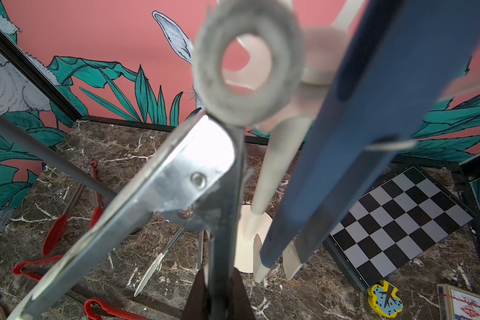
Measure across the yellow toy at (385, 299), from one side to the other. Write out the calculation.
True size ≈ 5.2 cm
Edge pixels: (369, 305), (396, 296)
Size in the image = √((396 − 369)² + (305 − 296)²) = 28 px
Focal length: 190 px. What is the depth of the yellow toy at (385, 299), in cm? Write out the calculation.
Depth = focal length × true size / size in the image = 190 × 5.2 / 28 = 35.3 cm
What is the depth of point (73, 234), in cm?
48.5
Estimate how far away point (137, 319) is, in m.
0.362
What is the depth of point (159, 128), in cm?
61.5
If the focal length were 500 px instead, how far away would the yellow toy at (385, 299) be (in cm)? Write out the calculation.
Depth = focal length × true size / size in the image = 500 × 5.2 / 28 = 92.9 cm
